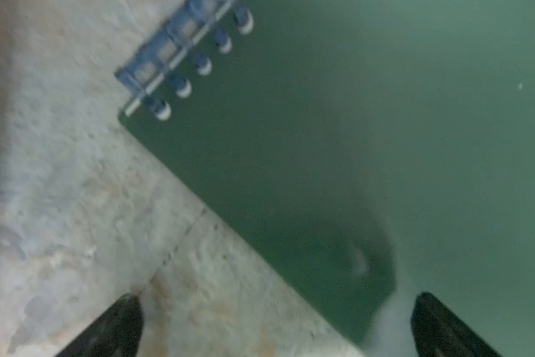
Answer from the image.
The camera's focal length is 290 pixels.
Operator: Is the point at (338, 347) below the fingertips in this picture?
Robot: yes
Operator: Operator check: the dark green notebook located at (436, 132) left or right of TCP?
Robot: right
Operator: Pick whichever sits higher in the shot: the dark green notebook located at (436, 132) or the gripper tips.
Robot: the dark green notebook located at (436, 132)
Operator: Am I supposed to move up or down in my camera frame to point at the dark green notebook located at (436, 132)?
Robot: up
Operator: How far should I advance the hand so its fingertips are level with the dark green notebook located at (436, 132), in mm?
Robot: 39 mm
